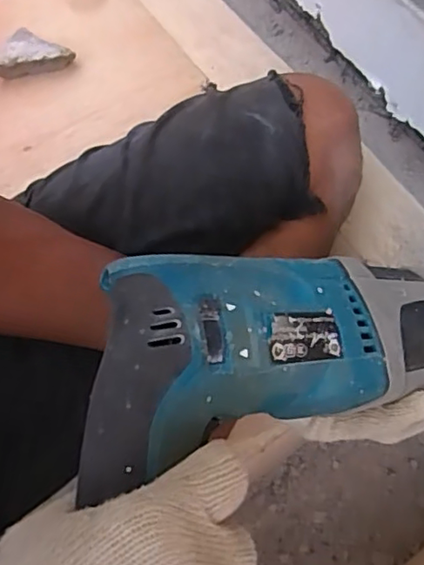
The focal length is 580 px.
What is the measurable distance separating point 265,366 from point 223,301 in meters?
0.038

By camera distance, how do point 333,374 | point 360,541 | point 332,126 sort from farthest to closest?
point 360,541, point 332,126, point 333,374

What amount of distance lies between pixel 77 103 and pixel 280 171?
0.310m

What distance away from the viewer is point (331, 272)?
1.107ft

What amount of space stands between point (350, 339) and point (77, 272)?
0.560 ft

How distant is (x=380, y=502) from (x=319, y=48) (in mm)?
512

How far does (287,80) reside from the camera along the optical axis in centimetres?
44.6

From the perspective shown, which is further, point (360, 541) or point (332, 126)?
point (360, 541)

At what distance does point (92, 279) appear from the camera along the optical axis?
0.370 m

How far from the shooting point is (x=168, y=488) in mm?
232

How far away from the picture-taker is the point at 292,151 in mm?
416

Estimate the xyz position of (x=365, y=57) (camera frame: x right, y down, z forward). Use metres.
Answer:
(0.134, -0.197, 0.478)

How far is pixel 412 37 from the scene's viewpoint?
41.7cm

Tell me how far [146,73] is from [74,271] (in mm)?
343

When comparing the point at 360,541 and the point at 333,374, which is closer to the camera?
the point at 333,374

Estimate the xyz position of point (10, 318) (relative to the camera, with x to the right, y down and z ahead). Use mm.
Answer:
(-122, 19, 372)

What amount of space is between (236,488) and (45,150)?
468mm

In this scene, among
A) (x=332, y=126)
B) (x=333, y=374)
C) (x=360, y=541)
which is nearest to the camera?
(x=333, y=374)

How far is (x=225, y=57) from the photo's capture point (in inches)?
24.96

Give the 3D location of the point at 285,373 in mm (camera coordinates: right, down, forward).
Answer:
(37, 43, 296)

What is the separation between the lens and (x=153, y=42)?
655mm

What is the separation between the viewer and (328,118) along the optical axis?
1.425ft
